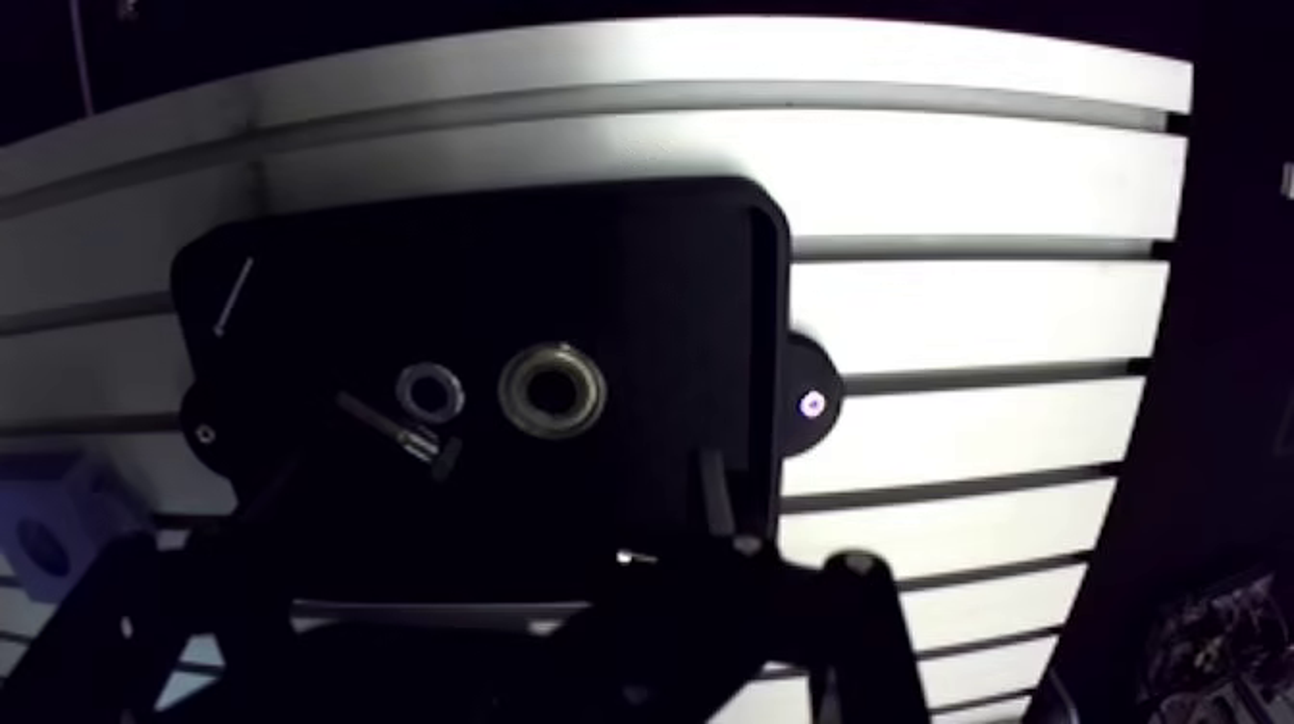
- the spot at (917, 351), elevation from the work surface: 0.0 cm
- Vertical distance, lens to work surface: 22.2 cm
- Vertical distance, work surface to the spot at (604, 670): 15.7 cm
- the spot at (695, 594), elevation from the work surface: 13.9 cm
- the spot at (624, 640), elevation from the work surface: 15.0 cm
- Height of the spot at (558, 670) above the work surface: 15.8 cm
